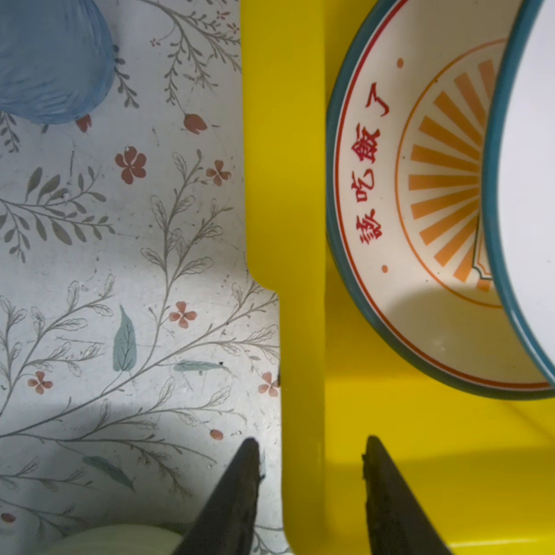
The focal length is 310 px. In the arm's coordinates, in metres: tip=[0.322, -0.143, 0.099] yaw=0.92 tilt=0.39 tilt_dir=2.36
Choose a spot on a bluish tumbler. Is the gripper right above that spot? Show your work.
Bluish tumbler: pixel (20, 54)
Where the gripper would land: (306, 458)
Error right in the image ≈ -0.101 m
Error up in the image ≈ 0.124 m
Image right, in the arm's axes = (cos(yaw), sin(yaw)) = (cos(0.92), sin(0.92)) = (0.606, 0.796)
Image up, in the arm's axes = (-sin(yaw), cos(yaw)) = (-0.796, 0.606)
Move = error right × image right + error up × image up = -0.101 × (0.606, 0.796) + 0.124 × (-0.796, 0.606) = (-0.160, -0.005) m
Target = tip + move = (0.322, -0.143) + (-0.160, -0.005) = (0.162, -0.148) m
Length of the move = √((-0.160)² + (-0.005)²) = 0.160 m
Lined up (within 0.02 m)? 0.160 ≥ 0.02, so no
